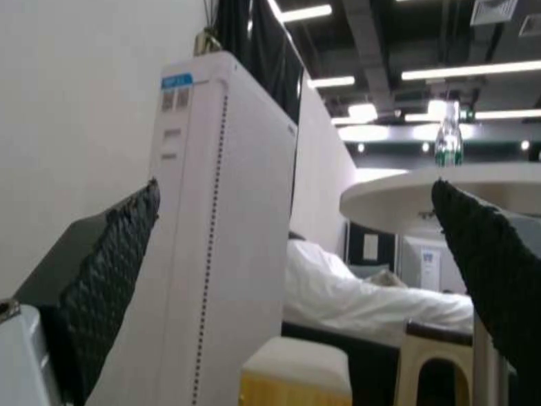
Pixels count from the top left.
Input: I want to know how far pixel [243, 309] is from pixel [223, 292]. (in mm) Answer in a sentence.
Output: The estimated distance from pixel [223, 292] to pixel [243, 309] is 127 mm.
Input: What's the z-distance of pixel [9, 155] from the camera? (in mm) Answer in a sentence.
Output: The camera sees pixel [9, 155] at a depth of 975 mm.
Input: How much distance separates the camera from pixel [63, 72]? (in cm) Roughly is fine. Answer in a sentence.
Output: Pixel [63, 72] appears at a camera distance of 112 cm.
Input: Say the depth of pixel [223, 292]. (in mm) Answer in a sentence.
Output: The estimated depth of pixel [223, 292] from the camera is 1005 mm.
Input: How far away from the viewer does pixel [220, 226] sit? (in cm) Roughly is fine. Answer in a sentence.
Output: The camera sees pixel [220, 226] at a depth of 98 cm.
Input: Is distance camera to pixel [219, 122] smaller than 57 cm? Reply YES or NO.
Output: NO
